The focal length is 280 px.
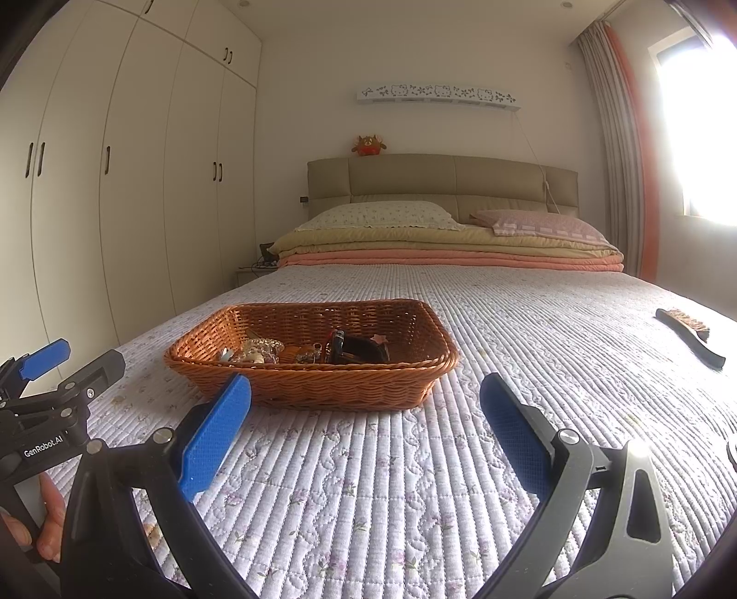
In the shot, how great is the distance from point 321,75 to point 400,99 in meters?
0.660

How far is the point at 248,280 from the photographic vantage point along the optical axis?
173.5cm

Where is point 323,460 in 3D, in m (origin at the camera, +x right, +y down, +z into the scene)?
(-0.034, 0.124, 0.192)

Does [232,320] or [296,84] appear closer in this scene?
[232,320]

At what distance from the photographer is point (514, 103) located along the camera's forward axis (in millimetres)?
1446

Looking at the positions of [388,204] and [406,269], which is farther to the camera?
[388,204]

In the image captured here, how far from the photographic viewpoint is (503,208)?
1548 millimetres

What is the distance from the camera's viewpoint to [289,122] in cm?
177.6

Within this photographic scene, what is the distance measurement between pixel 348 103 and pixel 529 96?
1.365 meters

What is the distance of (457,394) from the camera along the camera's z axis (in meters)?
0.274

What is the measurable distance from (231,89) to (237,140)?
414mm

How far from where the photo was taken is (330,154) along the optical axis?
180.7 centimetres

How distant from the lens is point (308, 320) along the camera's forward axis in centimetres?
38.2

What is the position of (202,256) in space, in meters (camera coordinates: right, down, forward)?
(-0.967, -0.255, 1.453)

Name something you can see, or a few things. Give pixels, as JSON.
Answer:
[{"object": "dark brush", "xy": [689, 337]}]

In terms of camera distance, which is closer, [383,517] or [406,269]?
[383,517]

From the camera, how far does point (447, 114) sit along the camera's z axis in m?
1.611

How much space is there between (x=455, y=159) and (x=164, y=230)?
5.675 feet
